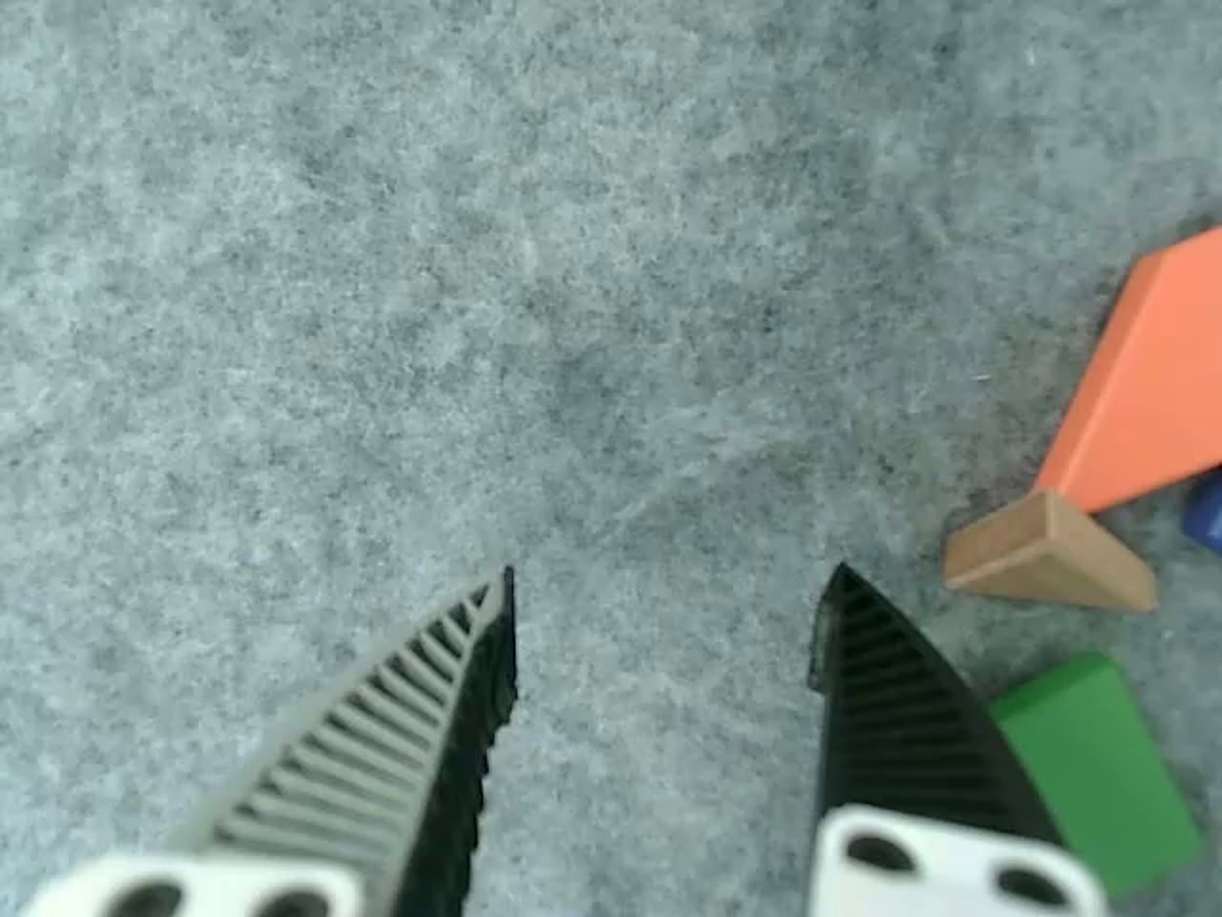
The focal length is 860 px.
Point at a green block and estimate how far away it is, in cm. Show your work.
Location: (1079, 736)
Edge pixels: (1046, 675), (1160, 878)
Size in the image = sqrt((1160 - 1046)^2 + (878 - 675)^2) = 233 px
Actual size: about 3.6 cm
Depth = focal length * actual size / size in the image = 860 * 3.6 / 233 = 13.3 cm
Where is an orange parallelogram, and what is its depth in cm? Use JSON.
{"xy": [1142, 421], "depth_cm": 13.0}
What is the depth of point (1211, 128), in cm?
13.8
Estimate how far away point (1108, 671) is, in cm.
13.1
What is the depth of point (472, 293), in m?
0.140
